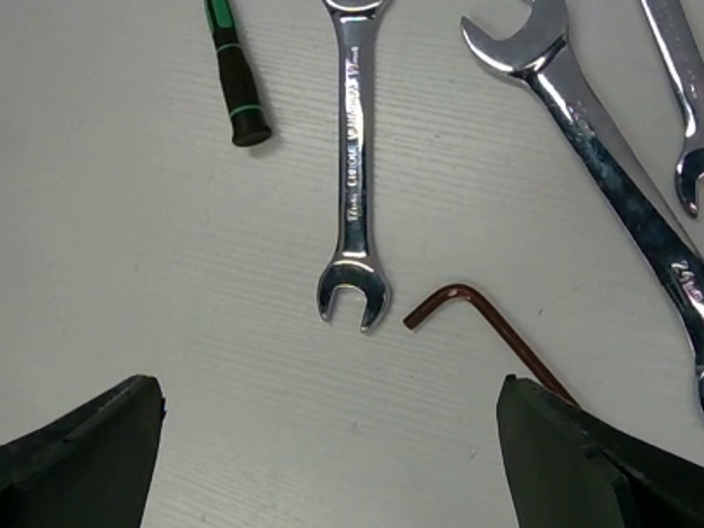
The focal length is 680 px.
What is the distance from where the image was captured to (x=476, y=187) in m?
0.303

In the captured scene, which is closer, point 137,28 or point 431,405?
point 431,405

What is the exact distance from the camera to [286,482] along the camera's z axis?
31.8cm

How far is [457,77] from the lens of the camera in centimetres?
31.0

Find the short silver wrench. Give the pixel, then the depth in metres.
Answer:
(350, 163), 0.319 metres

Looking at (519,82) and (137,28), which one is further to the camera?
(137,28)

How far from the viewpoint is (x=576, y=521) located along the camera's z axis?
0.100 meters

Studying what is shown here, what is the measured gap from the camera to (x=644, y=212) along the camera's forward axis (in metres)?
0.277

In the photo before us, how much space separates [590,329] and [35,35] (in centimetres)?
33.6

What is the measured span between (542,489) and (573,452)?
0.019 m

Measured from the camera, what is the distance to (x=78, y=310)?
36.2 cm

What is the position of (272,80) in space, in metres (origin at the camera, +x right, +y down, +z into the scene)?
(-0.039, -0.090, 0.338)

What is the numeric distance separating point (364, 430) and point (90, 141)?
0.214m

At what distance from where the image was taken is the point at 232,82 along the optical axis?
33.2 cm

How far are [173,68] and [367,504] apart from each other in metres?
0.239

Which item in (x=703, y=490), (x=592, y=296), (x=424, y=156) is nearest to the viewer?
(x=703, y=490)

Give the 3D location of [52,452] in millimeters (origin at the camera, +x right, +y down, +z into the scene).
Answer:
(-43, 27, 95)

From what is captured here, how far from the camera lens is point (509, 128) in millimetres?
301
